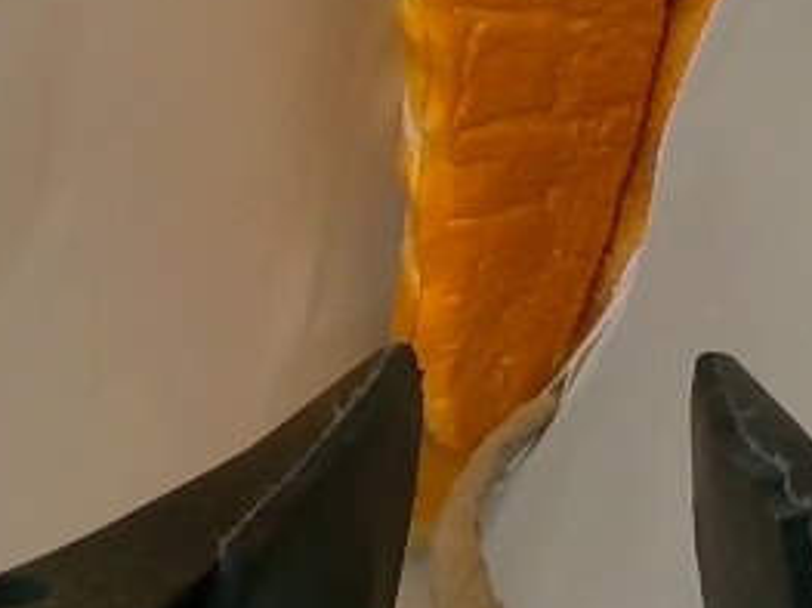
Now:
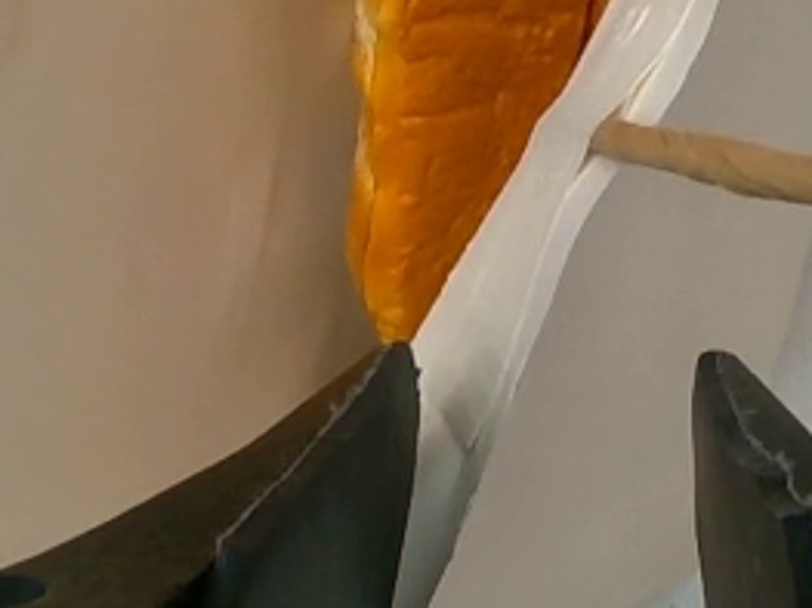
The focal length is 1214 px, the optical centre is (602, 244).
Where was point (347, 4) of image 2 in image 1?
[396, 87]
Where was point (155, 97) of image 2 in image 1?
[194, 217]
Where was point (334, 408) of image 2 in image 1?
on the gripper
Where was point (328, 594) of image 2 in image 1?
on the gripper
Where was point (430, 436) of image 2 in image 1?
moved
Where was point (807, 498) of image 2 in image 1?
on the gripper
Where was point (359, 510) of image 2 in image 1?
on the gripper
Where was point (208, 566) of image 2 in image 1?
on the gripper
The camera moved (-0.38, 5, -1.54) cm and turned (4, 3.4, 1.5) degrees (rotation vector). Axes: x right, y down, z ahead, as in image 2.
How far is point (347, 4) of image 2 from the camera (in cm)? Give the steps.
Same point in image 1: (396, 87)
Lens distortion: small
Without the rotation = (396, 87) rotated by (-4, -3.4, -1.5) degrees = (320, 178)
Disparity in y = 178 - 4 = 174 px
Pixels from centre = 178 - 244 = -66 px
Depth = (focal length * move down - pixels from centre * move ahead) / disparity = (1214 * 5 - (-66) * (-1.54)) / 174 = (6070 - 101.64) / 174 = 5968.36 / 174 = 34.3 cm
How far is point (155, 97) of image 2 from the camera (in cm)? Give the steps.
Same point in image 1: (194, 217)
Lens distortion: small
Without the rotation = (194, 217) rotated by (-4, -3.4, -1.5) degrees = (112, 314)
Disparity in y = 314 - 97 = 217 px
Pixels from centre = 314 - 244 = 70 px
Depth = (focal length * move down - pixels from centre * move ahead) / disparity = (1214 * 5 - 70 * (-1.54)) / 217 = (6070 - (-107.8)) / 217 = 6177.8 / 217 = 28.5 cm
